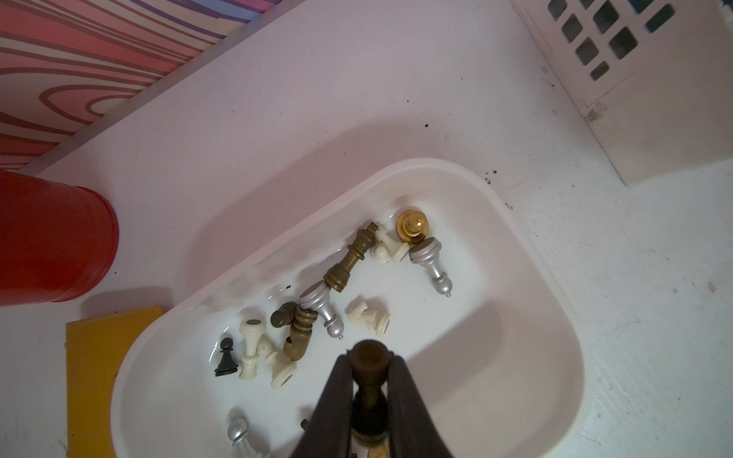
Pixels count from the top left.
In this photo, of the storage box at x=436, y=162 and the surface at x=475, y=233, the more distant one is the surface at x=475, y=233.
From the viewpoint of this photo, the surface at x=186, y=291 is 212 mm away.
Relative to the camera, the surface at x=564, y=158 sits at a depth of 210 mm.
